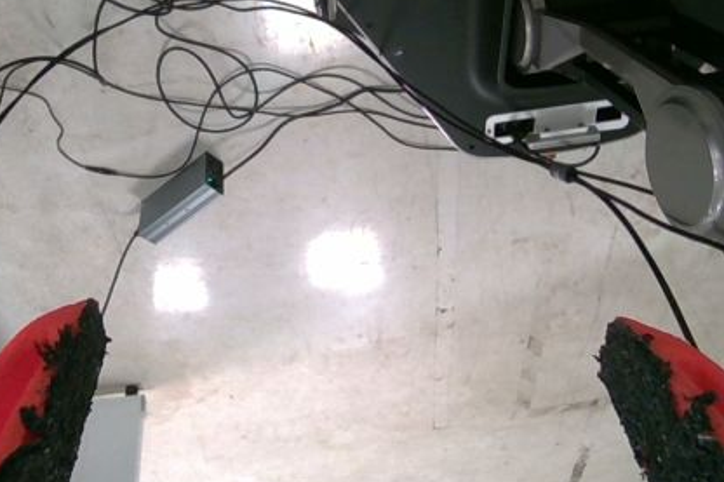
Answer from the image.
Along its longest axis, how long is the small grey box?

0.23 m

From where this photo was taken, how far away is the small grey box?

1.37 m

